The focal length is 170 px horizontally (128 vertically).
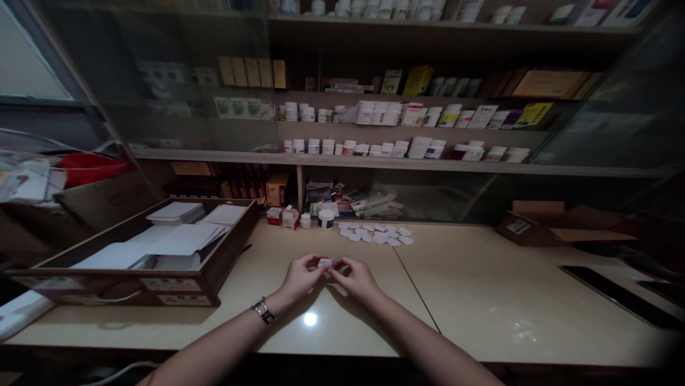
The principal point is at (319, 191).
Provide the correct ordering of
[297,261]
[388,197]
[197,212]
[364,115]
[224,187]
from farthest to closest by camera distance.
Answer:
[388,197] > [224,187] > [197,212] > [364,115] > [297,261]

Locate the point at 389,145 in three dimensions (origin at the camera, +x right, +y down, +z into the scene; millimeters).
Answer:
(212, -183, 510)

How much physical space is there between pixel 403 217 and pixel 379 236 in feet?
0.569

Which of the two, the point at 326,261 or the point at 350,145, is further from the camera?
the point at 350,145

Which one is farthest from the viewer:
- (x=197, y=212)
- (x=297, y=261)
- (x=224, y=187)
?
(x=224, y=187)

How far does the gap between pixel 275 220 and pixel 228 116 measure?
0.472 meters

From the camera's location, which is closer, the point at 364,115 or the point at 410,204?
the point at 364,115

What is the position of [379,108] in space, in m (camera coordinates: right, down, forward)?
(0.166, -0.299, 0.463)

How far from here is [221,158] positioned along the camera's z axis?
493 mm

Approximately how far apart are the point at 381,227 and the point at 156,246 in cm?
64.4

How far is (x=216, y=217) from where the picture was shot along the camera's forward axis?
52.9cm

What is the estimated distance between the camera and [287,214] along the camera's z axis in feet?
1.789

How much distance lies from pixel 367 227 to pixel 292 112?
1.817 ft

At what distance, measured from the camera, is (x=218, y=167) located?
0.689 metres

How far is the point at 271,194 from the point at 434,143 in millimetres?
598

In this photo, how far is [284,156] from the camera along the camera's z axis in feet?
1.616

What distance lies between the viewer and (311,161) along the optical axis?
1.593 feet

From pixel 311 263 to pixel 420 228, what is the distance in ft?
1.464

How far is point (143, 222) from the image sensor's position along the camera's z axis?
18.87 inches

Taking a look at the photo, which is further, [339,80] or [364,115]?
[339,80]

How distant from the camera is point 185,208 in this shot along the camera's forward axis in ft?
1.773

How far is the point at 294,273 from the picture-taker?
33.5cm

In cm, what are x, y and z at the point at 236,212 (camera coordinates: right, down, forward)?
(-27.7, 9.5, 57.1)
